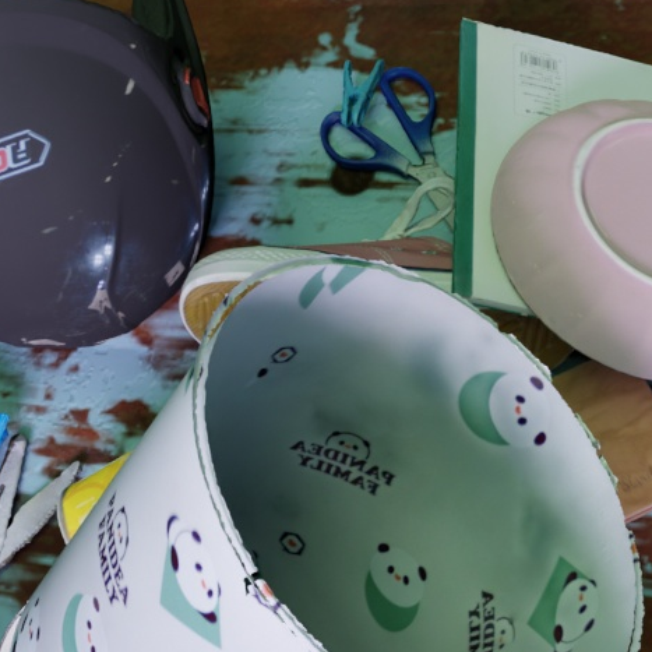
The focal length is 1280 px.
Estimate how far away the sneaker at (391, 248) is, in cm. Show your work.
Edge pixels: (180, 314), (573, 349)
Actual span across the view ≈ 24.1 cm
Span in the image = √((573 - 180)² + (349 - 314)²) = 395 px
Distance from the camera = focal length × actual span / span in the image = 1280 × 24.1 / 395 = 78.1 cm
